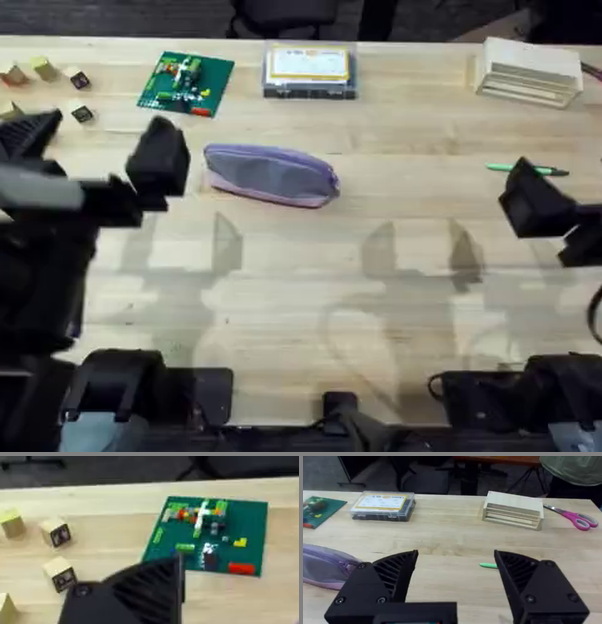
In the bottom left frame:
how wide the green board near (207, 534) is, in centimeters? Best guess: 16.2 cm.
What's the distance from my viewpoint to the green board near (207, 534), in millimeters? Depth: 599 mm.
